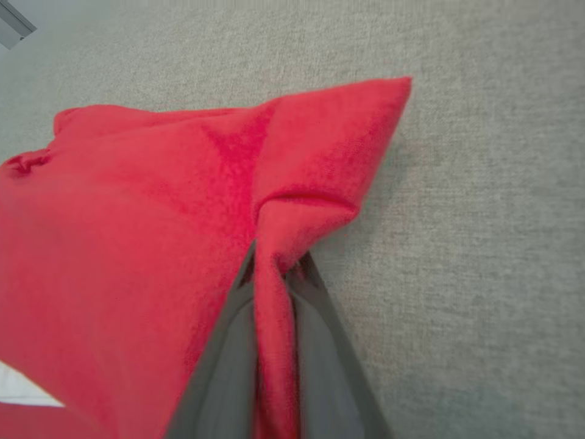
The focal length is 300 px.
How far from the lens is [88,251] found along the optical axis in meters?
0.12

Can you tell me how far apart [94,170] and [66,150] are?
39mm

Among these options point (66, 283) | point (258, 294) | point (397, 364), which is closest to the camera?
point (258, 294)

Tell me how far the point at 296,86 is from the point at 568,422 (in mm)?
152

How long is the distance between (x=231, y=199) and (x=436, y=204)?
73 mm

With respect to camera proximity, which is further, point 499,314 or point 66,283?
point 66,283

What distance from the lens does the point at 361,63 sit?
13.9 cm

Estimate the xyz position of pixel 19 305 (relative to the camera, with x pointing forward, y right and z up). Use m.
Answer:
(0.125, -0.125, -0.040)

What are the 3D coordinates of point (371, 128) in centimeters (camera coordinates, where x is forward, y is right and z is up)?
(9.3, 2.4, 2.7)

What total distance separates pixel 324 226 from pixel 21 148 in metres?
0.28

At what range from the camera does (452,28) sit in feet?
0.43

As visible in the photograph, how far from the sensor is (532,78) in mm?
113

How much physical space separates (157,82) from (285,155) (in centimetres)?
14.3

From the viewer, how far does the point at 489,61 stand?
120 millimetres

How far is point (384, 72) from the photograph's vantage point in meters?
0.13

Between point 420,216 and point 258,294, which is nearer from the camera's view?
point 258,294

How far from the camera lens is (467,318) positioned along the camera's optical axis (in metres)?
0.10

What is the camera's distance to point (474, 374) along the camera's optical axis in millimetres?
90

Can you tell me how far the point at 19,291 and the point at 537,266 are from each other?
0.666 ft

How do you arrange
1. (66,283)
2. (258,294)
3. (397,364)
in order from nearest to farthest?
1. (258,294)
2. (397,364)
3. (66,283)

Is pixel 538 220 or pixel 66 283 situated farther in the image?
pixel 66 283

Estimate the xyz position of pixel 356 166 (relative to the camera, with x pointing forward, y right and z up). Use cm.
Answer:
(9.3, 1.9, 1.6)

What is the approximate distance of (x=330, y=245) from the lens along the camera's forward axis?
0.11 meters
